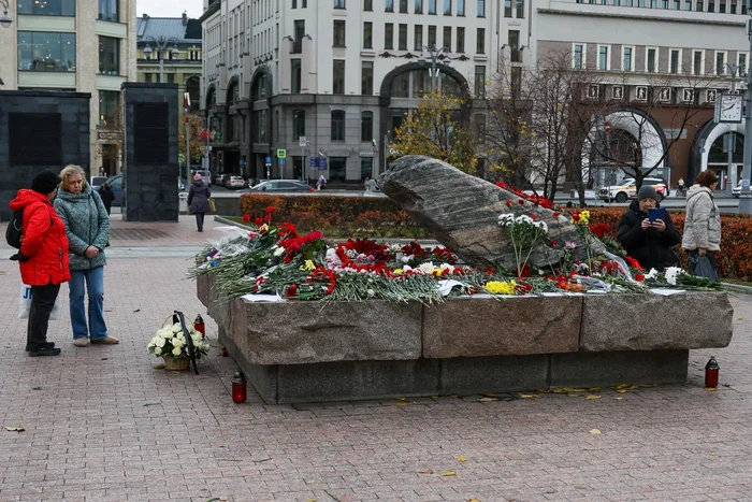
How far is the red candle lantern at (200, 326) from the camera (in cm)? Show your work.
Edge pixels: (199, 314), (201, 336)
Physical size ≈ 23.0 cm
Apparent size = √((201 − 199)² + (336 − 314)²) = 22 px
Focal length ≈ 1040 px
Distance from the camera = focal length × physical size / apparent size = 1040 × 23.0 / 22 = 1087.3 cm
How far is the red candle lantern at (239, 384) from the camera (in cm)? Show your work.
Edge pixels: (239, 369), (239, 404)
Physical size ≈ 27.0 cm
Apparent size = 404 − 369 = 35 px
Distance from the camera = focal length × physical size / apparent size = 1040 × 27.0 / 35 = 802.3 cm
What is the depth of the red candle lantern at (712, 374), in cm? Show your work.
Edge pixels: (712, 356), (712, 388)
Physical size ≈ 28.1 cm
Apparent size = 388 − 356 = 32 px
Distance from the camera = focal length × physical size / apparent size = 1040 × 28.1 / 32 = 913.2 cm
